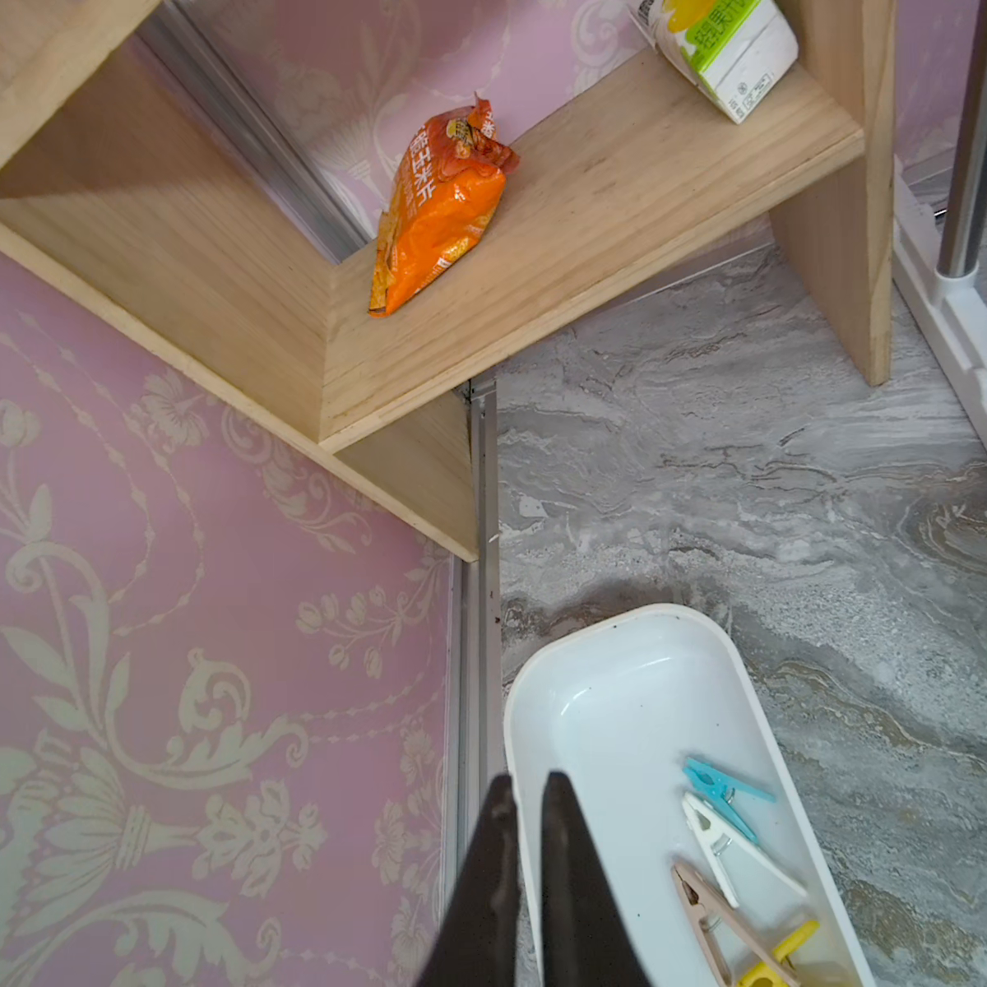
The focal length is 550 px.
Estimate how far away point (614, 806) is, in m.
0.38
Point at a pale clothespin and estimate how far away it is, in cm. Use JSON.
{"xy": [715, 834], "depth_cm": 34.2}
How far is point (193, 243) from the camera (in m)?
0.36
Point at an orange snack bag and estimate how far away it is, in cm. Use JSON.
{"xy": [451, 173], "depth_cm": 35.6}
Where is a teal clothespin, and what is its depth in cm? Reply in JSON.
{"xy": [715, 786], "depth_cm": 35.3}
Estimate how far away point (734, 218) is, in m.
0.31
